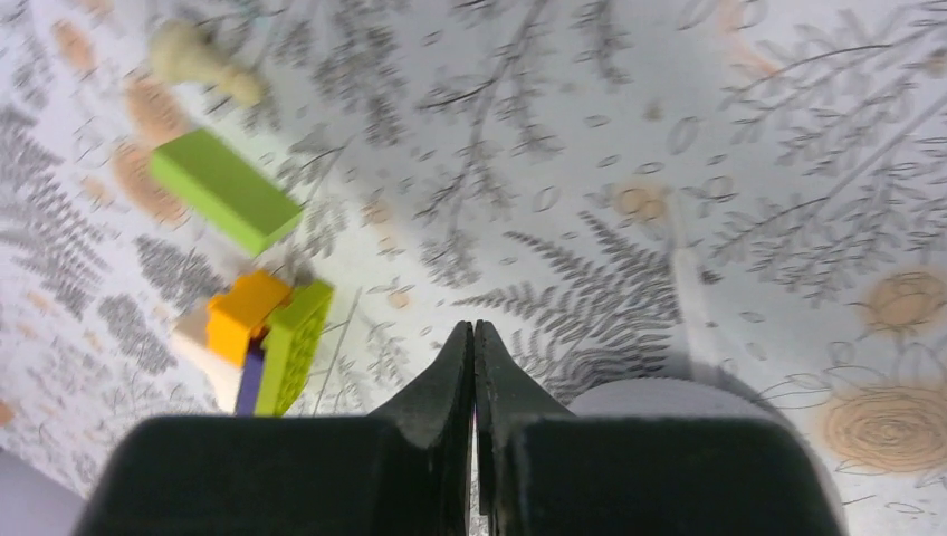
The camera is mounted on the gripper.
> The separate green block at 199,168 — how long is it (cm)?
about 5.2 cm
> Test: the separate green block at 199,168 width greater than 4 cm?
no
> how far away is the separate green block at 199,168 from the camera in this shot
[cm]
about 17.8 cm
